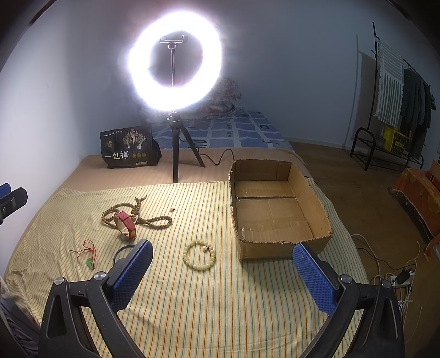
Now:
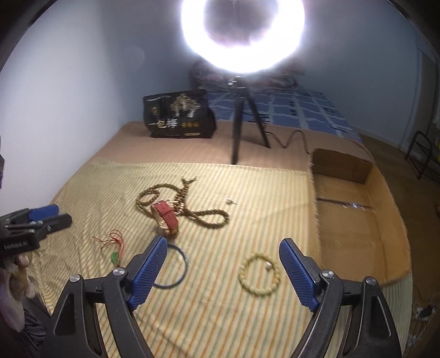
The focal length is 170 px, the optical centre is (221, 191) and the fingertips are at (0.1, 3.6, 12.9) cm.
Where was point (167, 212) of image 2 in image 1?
[126, 218]
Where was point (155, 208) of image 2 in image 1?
[117, 216]
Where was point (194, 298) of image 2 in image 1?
[152, 280]
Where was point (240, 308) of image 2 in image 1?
[188, 282]
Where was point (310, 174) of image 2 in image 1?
[229, 180]
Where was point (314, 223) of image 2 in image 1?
[233, 215]
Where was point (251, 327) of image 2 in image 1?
[199, 295]
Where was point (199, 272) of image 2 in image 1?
[154, 261]
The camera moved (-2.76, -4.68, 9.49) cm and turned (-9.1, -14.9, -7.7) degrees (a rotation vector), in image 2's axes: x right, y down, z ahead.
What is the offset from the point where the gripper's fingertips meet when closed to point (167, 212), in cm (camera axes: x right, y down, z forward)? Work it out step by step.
In image 1: (126, 218)
Lens distortion: large, but it mostly cancels out here
Corrected for the turn = (126, 218) rotated by (9.1, 14.9, 7.7) degrees = (177, 181)
Shift in y = 181 - 212 = -31 px
Pixels from centre = 181 - 191 = -10 px
Depth = (focal length × move down - pixels from centre × move ahead) / shift = (170 × (-4.68) - (-10) × 9.49) / (-31) = (-795.6 - (-94.9)) / (-31) = -700.7 / (-31) = 22.6 cm
Right of the camera ≈ -7.5 cm
Down from the camera ≈ 3.0 cm
Offset = (right, down, depth) - fingertips = (-7.5, 3.0, 22.6) - (0.1, 3.6, 12.9) = (-7.6, -0.6, 9.7) cm
Is that point where the fingertips would close? no
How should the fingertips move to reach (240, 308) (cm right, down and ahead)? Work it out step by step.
In image 1: (188, 282)
Lens distortion: too large to triangulate
Depth ≈ 17.7 cm
Right of the camera ≈ 2.4 cm
Down from the camera ≈ 14.9 cm
Offset = (right, down, depth) - fingertips = (2.4, 14.9, 17.7) - (0.1, 3.6, 12.9) = (2.3, 11.3, 4.8) cm
Is that point where the fingertips would close? no
